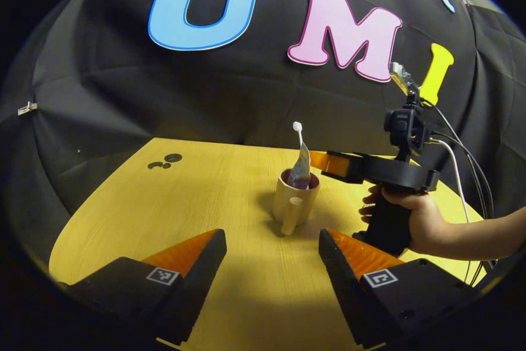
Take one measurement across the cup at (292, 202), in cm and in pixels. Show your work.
Real size ≈ 6.9 cm
Edges: (274, 199), (312, 206)
Size in pixels = √((312 − 274)² + (206 − 199)²) = 39 px
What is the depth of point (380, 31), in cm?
39.3
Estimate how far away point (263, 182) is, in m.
0.462
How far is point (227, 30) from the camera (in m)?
0.372
